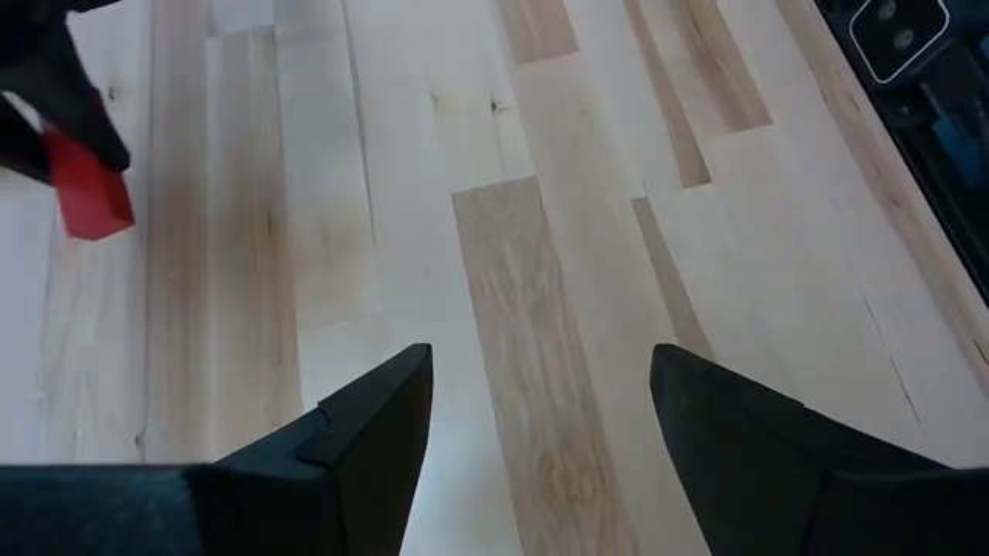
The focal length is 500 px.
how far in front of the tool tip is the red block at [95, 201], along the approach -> 12.8cm
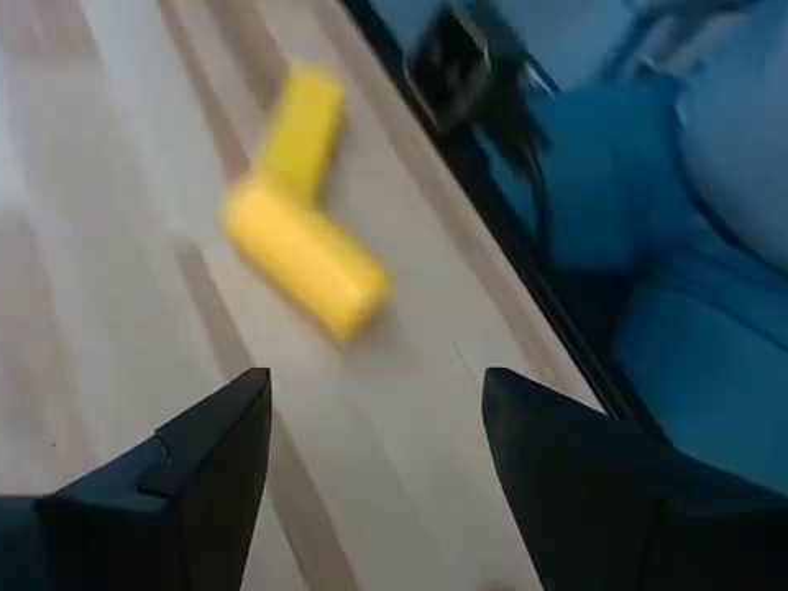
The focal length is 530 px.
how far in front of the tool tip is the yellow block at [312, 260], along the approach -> 7.6cm
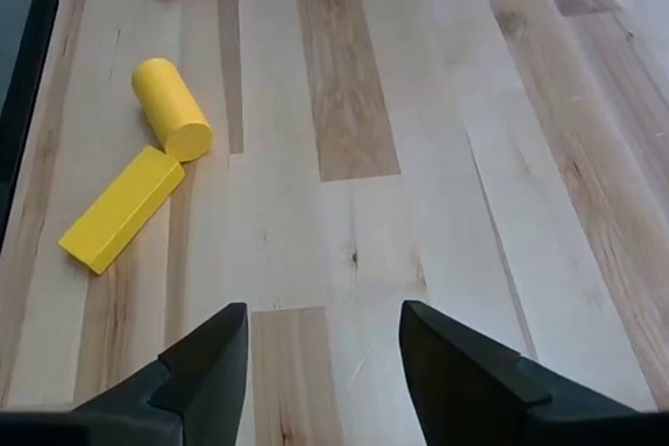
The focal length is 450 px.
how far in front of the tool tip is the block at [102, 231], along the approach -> 12.5cm
